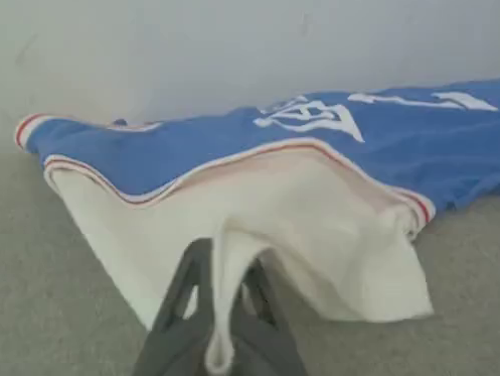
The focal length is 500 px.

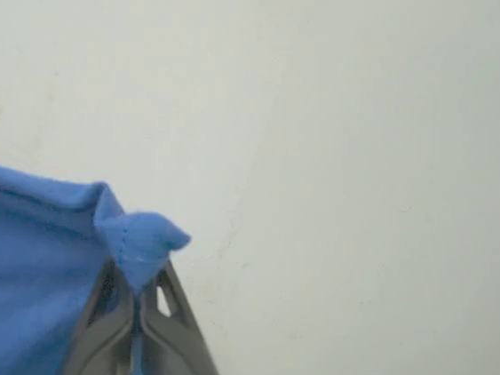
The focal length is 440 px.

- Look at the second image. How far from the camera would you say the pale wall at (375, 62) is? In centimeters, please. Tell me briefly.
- It's roughly 51.3 cm from the lens.
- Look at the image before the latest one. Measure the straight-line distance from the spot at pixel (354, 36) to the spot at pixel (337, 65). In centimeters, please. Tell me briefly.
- 2.8 cm
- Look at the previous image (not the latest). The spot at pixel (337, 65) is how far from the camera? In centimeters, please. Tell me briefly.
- Depth: 43.5 cm.
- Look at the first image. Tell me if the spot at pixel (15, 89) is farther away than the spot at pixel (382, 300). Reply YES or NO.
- YES.
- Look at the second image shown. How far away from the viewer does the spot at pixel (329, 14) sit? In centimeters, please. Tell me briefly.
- Approximately 50.1 cm.
